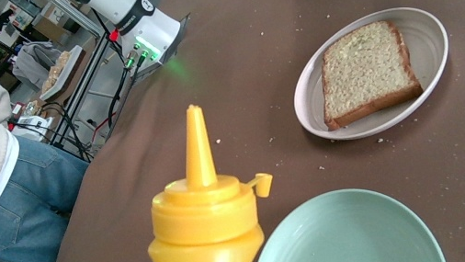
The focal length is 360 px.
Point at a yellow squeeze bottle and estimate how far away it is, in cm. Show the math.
Position in the image: (205, 246)
Endpoints: (154, 226), (253, 258)
Size in pixels = sqrt((253 - 154)^2 + (258 - 226)^2) = 104 px
Real size: about 3.4 cm
Distance = focal length * real size / size in pixels = 360 * 3.4 / 104 = 11.8 cm
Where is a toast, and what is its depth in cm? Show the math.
Position in the image: (368, 77)
Endpoints: (323, 88), (408, 54)
Size in pixels = sqrt((408 - 323)^2 + (88 - 54)^2) = 92 px
Real size: about 10.9 cm
Distance = focal length * real size / size in pixels = 360 * 10.9 / 92 = 42.7 cm
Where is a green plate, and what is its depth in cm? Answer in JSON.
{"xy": [352, 252], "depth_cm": 35.7}
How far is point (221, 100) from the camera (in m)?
0.694
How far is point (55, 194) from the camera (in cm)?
108.3
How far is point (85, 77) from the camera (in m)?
1.732
